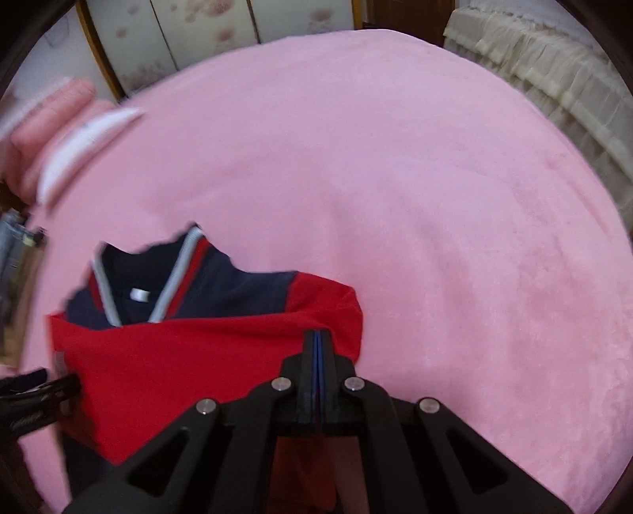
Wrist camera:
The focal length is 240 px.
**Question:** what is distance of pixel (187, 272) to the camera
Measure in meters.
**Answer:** Looks like 0.159 m.

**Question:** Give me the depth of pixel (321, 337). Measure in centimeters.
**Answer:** I'd estimate 10.6 cm.

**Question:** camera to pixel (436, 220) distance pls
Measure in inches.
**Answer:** Roughly 5.9 in.

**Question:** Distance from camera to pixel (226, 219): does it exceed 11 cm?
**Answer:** yes

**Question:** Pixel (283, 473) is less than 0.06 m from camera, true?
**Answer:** no

